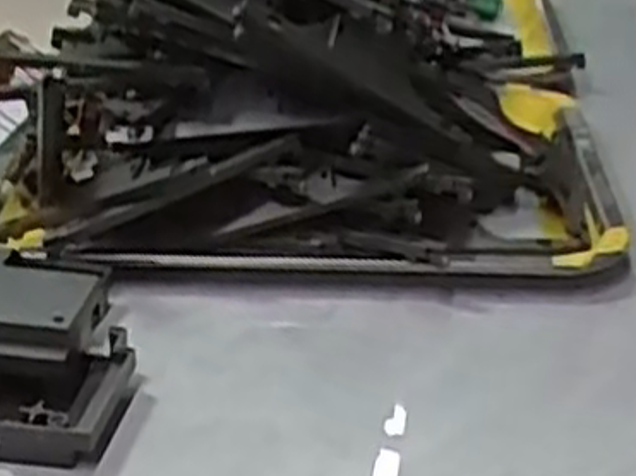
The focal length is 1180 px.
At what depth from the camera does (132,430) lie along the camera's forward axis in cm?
48.6

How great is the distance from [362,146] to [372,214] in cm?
3.5

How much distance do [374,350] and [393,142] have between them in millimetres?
109

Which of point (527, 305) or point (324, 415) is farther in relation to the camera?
point (527, 305)

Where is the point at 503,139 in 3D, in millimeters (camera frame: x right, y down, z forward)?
(104, -55, 668)

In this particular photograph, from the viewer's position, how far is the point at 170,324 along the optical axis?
567 millimetres

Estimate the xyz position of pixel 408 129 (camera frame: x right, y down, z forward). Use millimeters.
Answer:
(45, -54, 595)

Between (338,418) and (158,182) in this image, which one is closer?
(338,418)

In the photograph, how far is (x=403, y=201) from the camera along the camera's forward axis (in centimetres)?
58.9

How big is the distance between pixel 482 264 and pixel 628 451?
0.452 feet

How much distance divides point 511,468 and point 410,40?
9.08 inches

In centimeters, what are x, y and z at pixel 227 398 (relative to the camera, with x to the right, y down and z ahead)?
(-4.0, 7.0, 51.4)

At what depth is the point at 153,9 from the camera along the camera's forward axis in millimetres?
592

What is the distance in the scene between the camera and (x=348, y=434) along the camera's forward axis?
0.488 metres

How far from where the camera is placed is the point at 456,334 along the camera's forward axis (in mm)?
557

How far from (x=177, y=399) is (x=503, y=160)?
0.835 feet

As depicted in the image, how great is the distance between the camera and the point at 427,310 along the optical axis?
0.575 meters

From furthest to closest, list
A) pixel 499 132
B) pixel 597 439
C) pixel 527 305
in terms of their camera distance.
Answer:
pixel 499 132, pixel 527 305, pixel 597 439

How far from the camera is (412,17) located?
0.571 meters

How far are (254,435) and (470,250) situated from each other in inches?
6.58

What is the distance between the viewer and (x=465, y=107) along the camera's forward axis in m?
0.640

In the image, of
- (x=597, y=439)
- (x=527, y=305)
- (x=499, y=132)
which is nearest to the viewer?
(x=597, y=439)

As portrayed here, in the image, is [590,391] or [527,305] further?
[527,305]
